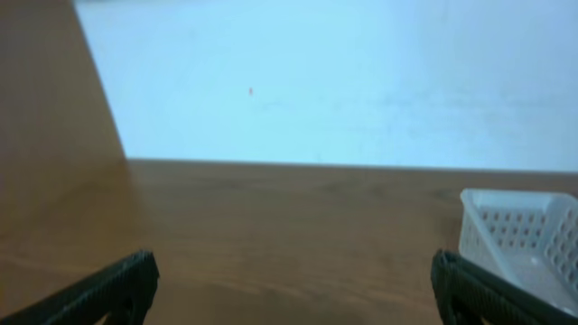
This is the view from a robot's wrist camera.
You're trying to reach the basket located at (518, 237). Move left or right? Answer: right
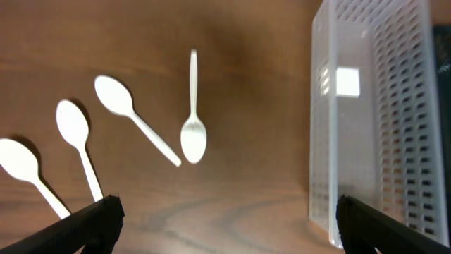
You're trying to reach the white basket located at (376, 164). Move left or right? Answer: right
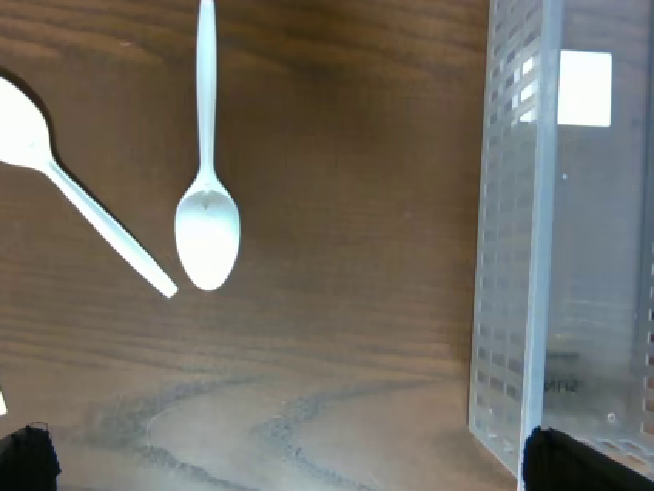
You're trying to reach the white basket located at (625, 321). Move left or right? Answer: right
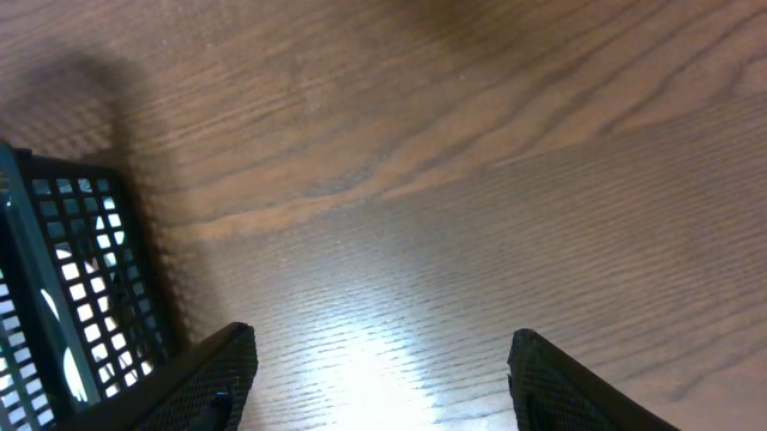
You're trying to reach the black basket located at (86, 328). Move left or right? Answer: left
